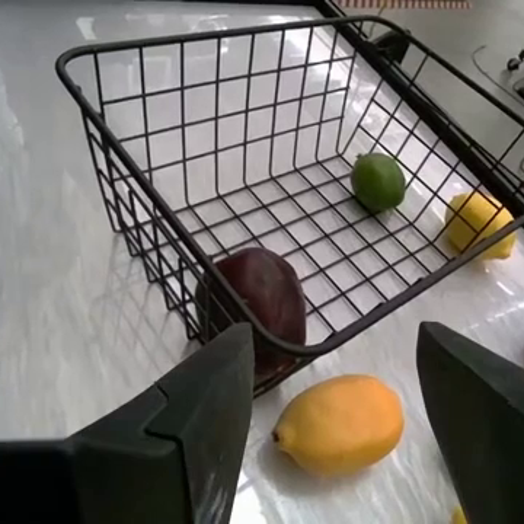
If we only count the gripper's forward direction, how far is the yellow lemon located at column 336, row 424 from the fingertips?
Around 11.6cm forward.
L/R offset to the yellow lemon located at column 336, row 424 from the tips?
1.5cm to the right to line up with the yellow lemon located at column 336, row 424.
To aim the TCP right at the yellow lemon located at column 336, row 424, is that up or down in the image?
In the picture, down.
